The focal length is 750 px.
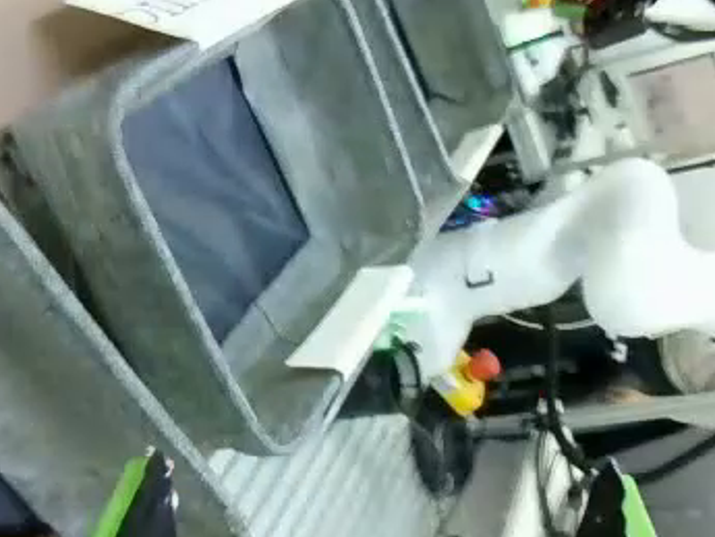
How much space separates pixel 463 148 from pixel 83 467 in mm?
522

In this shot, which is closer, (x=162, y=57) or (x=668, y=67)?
(x=162, y=57)

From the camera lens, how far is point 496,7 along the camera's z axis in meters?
1.864

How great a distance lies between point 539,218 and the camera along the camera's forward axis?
0.861 metres

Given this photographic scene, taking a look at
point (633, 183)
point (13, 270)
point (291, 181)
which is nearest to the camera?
point (13, 270)

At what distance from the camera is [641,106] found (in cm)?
263.5

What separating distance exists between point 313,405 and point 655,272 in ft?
1.518

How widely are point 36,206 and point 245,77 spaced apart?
0.242 metres

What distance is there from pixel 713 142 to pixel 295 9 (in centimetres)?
246.3

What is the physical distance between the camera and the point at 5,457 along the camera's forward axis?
0.332m

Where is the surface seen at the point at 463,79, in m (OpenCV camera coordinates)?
(0.128, -0.227, 0.879)

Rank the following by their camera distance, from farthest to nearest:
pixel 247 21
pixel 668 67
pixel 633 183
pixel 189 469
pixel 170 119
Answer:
pixel 668 67
pixel 633 183
pixel 170 119
pixel 247 21
pixel 189 469

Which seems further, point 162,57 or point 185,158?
point 185,158

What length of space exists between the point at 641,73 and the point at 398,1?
2039 mm

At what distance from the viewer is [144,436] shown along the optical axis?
31.3 centimetres

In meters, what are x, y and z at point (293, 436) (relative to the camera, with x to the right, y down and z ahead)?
(-0.036, 0.095, 0.417)

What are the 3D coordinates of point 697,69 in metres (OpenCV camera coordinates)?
(1.229, -0.724, 2.468)

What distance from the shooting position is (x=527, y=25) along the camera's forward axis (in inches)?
72.29

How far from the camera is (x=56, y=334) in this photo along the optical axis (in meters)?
0.296

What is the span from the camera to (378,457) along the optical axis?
93.4cm

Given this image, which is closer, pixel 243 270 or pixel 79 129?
pixel 79 129

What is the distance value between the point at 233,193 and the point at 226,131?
0.048 metres

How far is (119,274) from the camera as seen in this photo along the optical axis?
0.357 m
